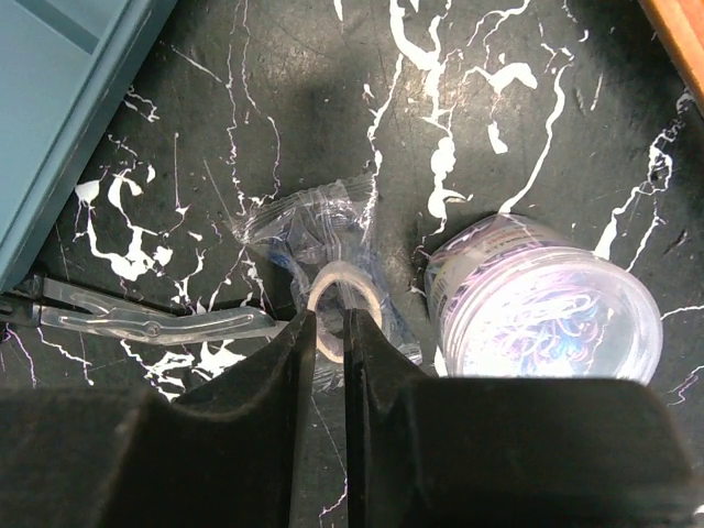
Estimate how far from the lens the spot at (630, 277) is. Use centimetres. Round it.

11

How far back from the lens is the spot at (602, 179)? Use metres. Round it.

0.16

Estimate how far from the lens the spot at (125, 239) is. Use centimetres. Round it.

16

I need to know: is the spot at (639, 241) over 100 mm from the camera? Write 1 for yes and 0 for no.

1

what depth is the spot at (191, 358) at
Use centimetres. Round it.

18

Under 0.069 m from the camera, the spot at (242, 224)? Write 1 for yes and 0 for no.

0

